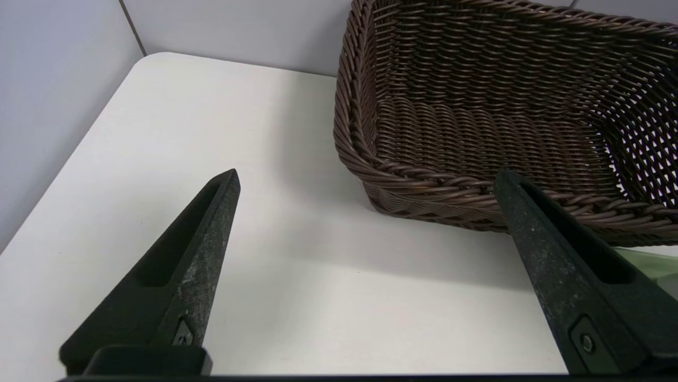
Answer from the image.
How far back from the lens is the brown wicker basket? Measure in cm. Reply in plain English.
Around 34.4cm.
